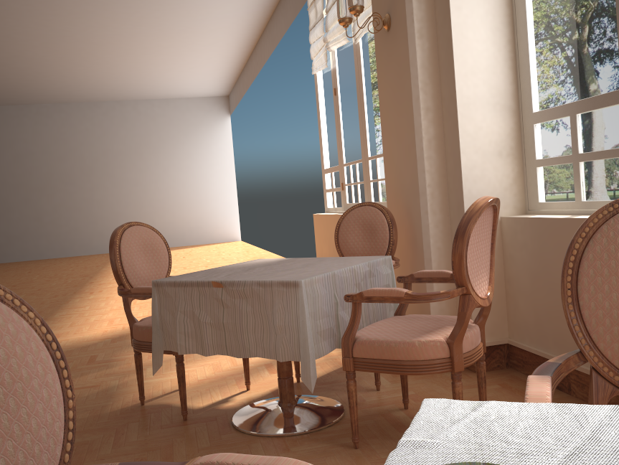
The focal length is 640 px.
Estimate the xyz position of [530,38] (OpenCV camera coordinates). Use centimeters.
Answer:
(111, -97, 318)

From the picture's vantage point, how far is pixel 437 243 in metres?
3.44

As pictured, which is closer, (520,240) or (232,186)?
(520,240)

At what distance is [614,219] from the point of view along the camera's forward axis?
1.27 meters

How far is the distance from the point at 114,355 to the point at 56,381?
12.4 ft

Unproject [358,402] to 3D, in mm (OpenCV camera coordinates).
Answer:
(234, 800, 3006)

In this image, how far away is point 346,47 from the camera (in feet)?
20.4

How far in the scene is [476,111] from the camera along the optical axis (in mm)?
3268

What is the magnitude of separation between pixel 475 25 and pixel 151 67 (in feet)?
36.4

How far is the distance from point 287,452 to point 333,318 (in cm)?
55

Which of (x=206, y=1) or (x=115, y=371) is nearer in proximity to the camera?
(x=115, y=371)

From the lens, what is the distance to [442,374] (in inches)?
132

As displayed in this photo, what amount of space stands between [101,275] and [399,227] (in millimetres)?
7880

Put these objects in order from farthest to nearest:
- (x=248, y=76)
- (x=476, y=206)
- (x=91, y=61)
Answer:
(x=248, y=76), (x=91, y=61), (x=476, y=206)

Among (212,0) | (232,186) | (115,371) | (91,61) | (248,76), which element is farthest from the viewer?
(232,186)

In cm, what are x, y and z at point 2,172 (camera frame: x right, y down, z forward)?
(-785, -153, 1625)

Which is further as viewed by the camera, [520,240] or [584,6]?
[520,240]

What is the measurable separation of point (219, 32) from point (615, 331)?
10.7 meters

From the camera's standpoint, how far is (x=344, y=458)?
237cm

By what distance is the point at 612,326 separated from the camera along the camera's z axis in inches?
48.9

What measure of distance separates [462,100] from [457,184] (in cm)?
43

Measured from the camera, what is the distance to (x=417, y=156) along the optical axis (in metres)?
3.43

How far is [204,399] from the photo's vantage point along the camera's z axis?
3.25 meters
